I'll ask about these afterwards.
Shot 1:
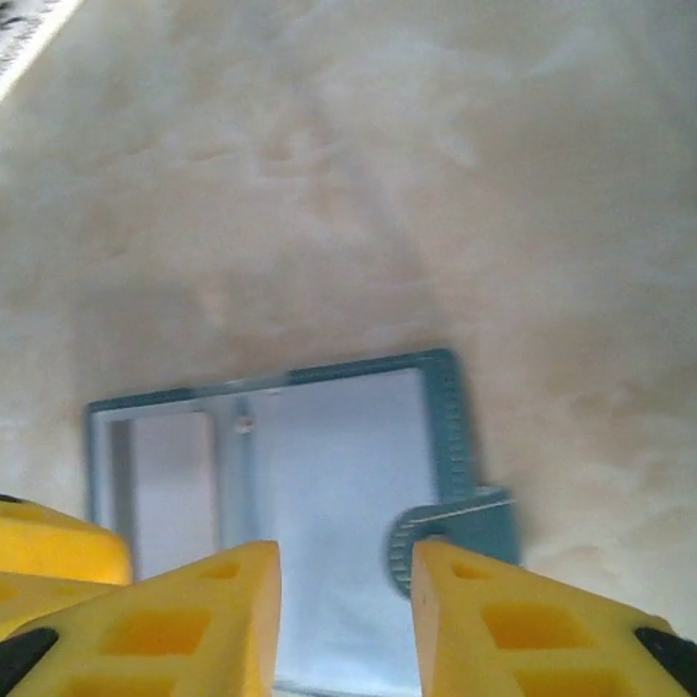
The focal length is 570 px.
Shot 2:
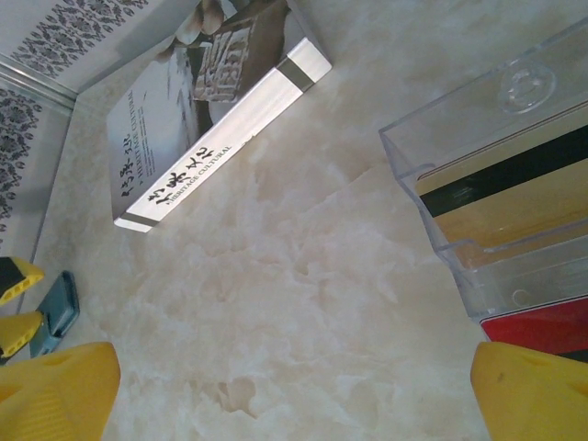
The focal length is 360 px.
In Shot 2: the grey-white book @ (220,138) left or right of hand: left
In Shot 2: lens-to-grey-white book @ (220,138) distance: 33 centimeters
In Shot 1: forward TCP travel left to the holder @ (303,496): 8 centimeters
